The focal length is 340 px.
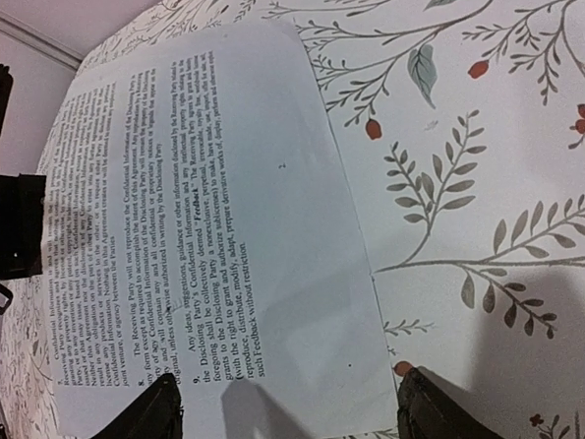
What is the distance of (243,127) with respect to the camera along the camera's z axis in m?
0.164

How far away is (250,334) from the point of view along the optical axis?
0.424 ft

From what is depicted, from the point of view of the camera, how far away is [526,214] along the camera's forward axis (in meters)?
0.089

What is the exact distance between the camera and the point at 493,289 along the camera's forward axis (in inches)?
3.54

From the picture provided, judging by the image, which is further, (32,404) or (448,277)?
(32,404)

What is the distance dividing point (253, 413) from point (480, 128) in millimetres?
139

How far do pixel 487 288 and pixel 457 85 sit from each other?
7.6 centimetres

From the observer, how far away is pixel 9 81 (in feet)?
0.516

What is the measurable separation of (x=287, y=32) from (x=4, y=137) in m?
0.619

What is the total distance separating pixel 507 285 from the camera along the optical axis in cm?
8.7

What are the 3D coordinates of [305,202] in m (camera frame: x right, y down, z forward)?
(0.005, -0.007, 0.136)

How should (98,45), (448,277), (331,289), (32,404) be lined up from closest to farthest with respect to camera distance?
(448,277)
(331,289)
(32,404)
(98,45)

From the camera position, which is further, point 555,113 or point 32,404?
point 32,404

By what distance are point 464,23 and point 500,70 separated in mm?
31

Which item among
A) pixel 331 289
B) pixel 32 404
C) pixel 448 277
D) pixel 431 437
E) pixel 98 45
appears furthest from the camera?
pixel 98 45

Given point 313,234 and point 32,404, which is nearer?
point 313,234

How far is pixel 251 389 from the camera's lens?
122mm

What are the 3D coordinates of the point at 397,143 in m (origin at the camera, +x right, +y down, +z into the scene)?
(0.040, -0.029, 0.121)

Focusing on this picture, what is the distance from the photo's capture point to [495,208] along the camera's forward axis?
9.6cm

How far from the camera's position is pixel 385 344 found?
0.105 metres

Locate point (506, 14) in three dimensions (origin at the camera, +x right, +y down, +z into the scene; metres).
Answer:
(0.092, -0.087, 0.104)

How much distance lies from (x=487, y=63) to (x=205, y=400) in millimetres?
180

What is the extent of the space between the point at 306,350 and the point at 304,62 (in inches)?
5.38
